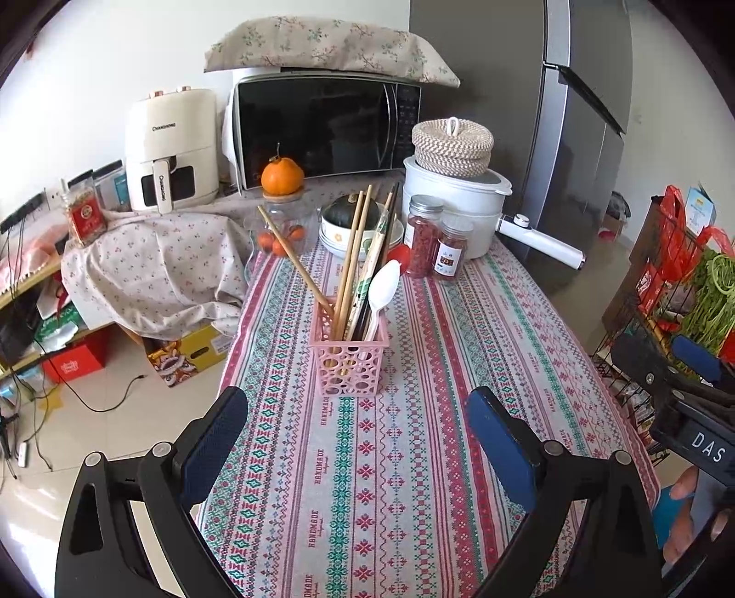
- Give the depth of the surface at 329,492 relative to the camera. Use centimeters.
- around 24.0 cm
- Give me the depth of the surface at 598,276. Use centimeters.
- around 123.2 cm
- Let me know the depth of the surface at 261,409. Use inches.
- around 12.2 in
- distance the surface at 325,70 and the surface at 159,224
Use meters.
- around 0.492 m
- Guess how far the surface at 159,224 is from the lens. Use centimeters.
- around 49.0 cm
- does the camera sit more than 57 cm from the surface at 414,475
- no
